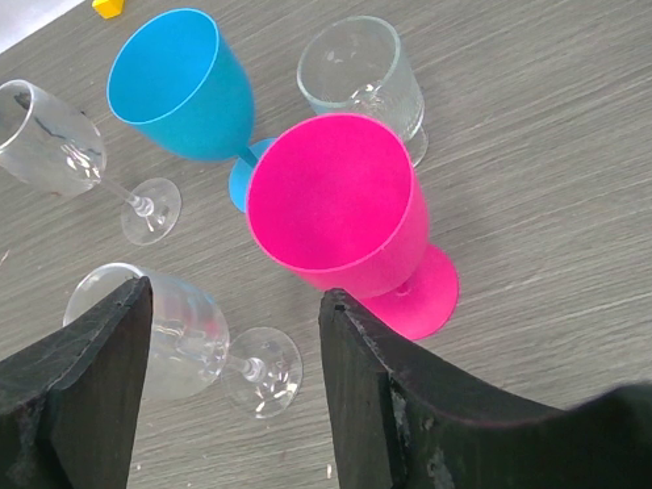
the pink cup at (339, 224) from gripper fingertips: 196 millimetres
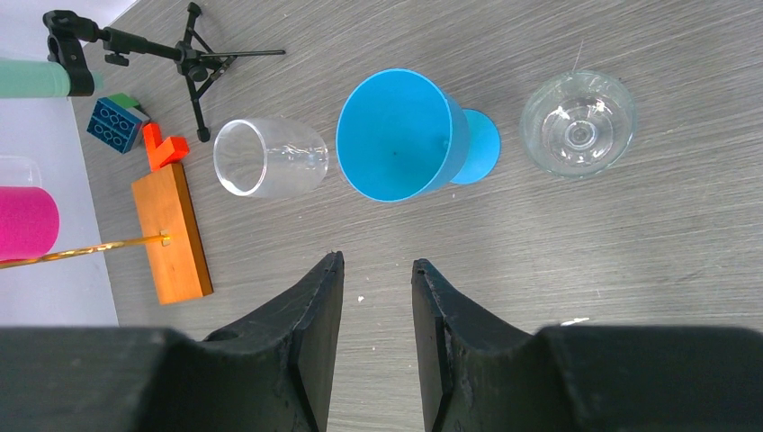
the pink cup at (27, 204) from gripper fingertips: 433 millimetres
